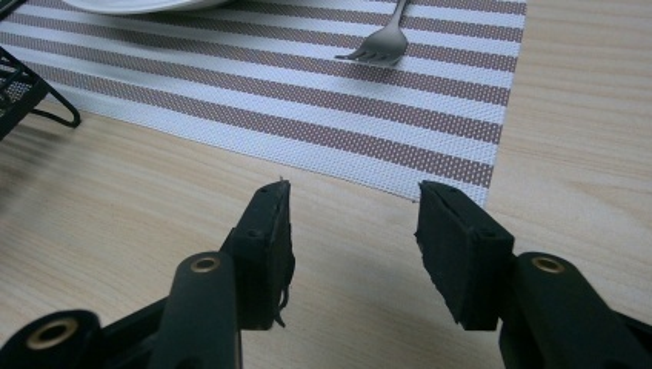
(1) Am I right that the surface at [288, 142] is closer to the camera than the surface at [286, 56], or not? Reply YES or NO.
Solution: YES
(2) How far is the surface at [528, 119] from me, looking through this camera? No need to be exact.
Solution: Approx. 149 mm
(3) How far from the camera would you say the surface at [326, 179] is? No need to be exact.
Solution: Approx. 149 mm
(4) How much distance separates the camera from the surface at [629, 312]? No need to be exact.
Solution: Approx. 107 mm
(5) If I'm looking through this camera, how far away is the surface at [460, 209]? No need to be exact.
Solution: Approx. 78 mm
